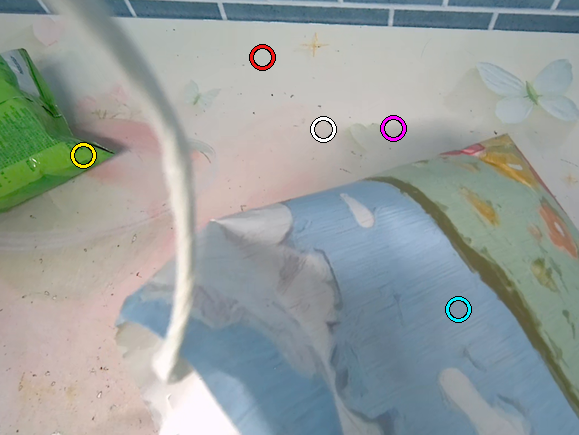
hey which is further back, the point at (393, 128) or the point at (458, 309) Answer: the point at (393, 128)
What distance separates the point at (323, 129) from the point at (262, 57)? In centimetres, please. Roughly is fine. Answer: 13 cm
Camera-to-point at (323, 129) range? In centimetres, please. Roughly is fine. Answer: 42 cm
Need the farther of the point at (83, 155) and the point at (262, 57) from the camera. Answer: the point at (262, 57)
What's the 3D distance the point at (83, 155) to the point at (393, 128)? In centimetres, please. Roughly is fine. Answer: 31 cm
